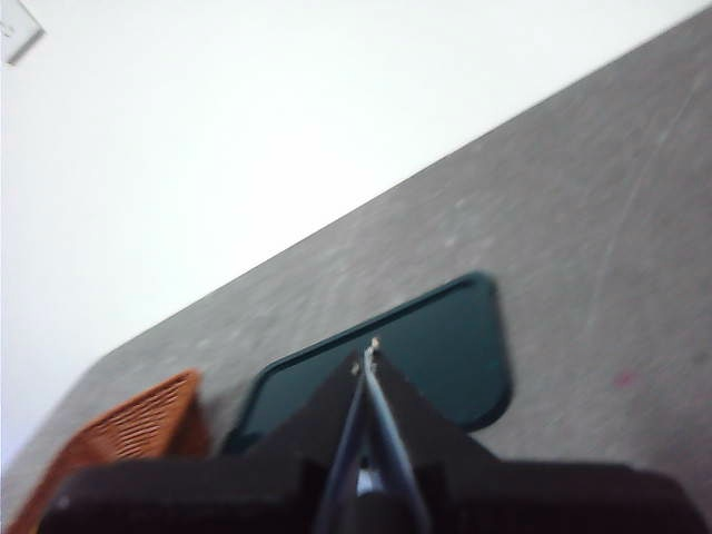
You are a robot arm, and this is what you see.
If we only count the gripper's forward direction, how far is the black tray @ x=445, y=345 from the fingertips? 23 cm
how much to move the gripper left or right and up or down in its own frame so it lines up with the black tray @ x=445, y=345 6 cm right, 12 cm down
